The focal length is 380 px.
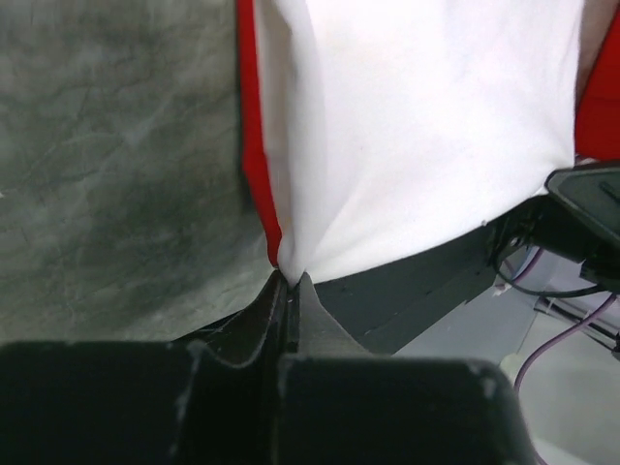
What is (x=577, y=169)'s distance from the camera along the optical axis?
0.261 m

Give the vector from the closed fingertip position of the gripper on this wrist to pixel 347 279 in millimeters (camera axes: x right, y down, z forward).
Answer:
(30, 10, 88)

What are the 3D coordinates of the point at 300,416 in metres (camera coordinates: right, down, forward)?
(-0.001, 0.014, 0.030)

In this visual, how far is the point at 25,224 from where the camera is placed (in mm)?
112

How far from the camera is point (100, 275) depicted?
0.134m

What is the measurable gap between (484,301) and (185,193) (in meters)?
0.434

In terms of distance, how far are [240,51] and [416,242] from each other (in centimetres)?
11.7

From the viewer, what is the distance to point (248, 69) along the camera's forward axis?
5.17 inches

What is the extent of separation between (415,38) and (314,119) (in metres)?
0.071

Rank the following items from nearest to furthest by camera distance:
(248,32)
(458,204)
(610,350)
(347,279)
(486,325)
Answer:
(248,32), (458,204), (347,279), (486,325), (610,350)

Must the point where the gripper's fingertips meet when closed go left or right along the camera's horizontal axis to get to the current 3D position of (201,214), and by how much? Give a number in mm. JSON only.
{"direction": "left", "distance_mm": 37}

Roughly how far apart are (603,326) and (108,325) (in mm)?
792

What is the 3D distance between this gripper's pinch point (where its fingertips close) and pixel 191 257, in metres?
0.044

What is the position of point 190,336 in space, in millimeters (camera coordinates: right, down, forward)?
(-54, 47, 174)

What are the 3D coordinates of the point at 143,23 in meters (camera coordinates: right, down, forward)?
(-0.048, -0.062, 0.110)

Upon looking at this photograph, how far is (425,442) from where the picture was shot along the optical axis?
29mm

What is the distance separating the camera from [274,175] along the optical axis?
0.139 m

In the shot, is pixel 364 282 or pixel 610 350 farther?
pixel 610 350

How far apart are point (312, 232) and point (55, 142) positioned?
84 mm

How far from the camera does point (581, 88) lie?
380mm

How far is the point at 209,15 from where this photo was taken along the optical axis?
0.121m

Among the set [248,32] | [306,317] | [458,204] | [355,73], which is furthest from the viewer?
[458,204]

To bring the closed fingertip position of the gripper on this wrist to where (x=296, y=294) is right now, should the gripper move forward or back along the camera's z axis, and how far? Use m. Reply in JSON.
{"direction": "back", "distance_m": 0.034}

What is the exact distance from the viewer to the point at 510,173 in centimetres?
22.1

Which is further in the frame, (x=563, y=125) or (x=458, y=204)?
(x=563, y=125)

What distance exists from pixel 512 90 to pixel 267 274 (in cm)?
17.0

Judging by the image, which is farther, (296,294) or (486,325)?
(486,325)
